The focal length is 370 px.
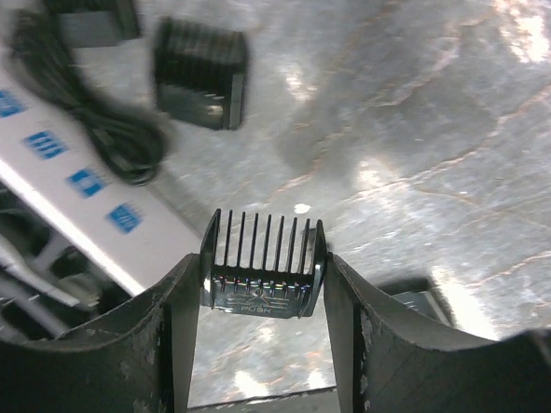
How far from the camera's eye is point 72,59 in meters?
0.202

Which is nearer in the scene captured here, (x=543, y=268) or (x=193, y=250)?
(x=543, y=268)

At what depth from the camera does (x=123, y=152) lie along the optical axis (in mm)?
206

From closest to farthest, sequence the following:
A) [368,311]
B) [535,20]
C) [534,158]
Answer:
[368,311], [535,20], [534,158]

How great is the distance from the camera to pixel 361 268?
0.718 feet

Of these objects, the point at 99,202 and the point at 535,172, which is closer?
the point at 535,172

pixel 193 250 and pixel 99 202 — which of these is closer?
pixel 99 202

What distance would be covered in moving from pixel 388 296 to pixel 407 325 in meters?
0.022

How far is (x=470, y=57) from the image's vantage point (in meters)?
0.145

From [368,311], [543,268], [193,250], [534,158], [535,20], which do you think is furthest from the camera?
[193,250]

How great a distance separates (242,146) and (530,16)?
134mm

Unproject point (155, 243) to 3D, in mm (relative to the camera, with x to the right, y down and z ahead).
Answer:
(-70, 22, 212)

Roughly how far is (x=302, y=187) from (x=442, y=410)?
6.12 inches

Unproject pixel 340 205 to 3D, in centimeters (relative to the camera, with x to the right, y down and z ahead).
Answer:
(3.6, 0.0, 20.0)

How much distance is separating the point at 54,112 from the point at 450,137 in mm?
214

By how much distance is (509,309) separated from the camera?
201mm

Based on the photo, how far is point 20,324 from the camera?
300mm

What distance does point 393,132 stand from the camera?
0.170 metres

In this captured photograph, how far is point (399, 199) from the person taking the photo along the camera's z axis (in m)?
0.187

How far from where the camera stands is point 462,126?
160 millimetres

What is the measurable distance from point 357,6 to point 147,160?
13.0cm

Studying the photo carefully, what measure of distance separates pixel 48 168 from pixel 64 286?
102 mm

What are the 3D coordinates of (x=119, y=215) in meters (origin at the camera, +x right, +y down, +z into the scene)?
(-0.089, 0.005, 0.205)
